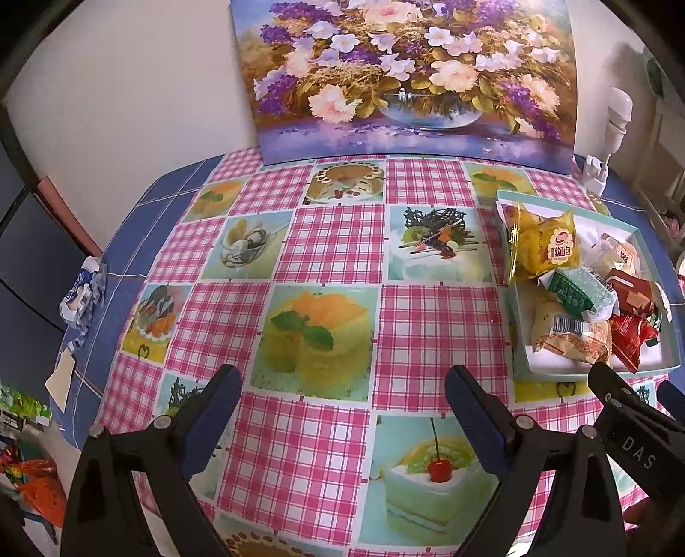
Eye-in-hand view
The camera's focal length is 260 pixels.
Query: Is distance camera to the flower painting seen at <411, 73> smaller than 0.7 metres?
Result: Yes.
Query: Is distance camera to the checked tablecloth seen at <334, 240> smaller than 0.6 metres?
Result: Yes.
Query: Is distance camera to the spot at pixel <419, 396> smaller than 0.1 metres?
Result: No.
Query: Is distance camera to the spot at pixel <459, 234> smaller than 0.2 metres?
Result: No.
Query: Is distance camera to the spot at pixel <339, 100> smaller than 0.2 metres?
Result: No.
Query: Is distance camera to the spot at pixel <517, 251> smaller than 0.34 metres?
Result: Yes.
